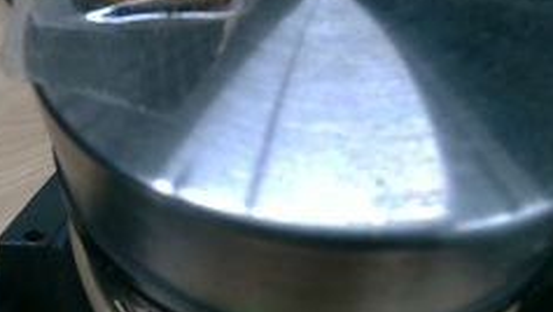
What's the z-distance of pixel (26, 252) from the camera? 6.9 centimeters
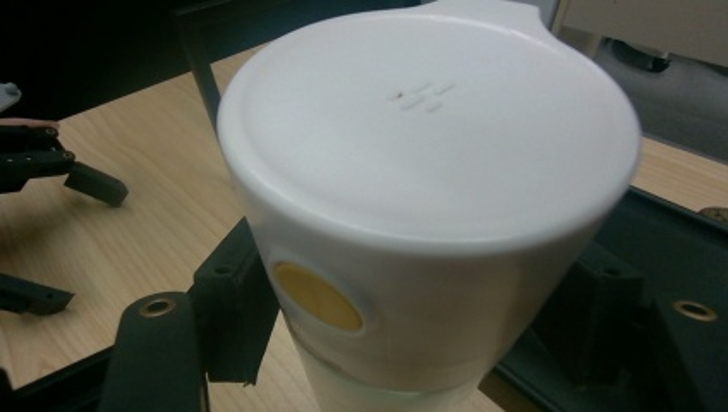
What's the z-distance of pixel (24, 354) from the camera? 16.7 centimeters
